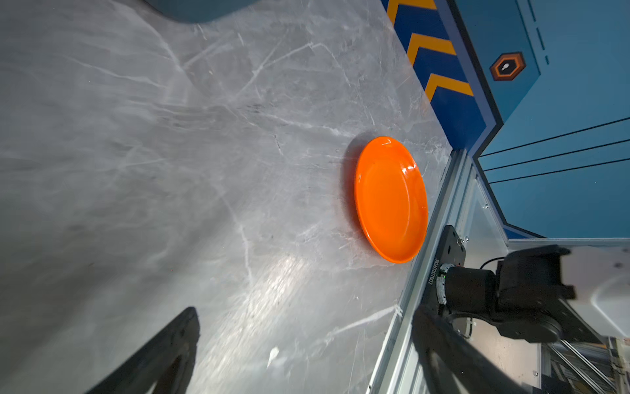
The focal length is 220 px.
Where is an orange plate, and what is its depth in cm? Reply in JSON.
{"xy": [390, 193], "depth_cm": 29.8}
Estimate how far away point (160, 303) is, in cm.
14.2
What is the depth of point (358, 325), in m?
0.237
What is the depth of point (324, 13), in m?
0.283
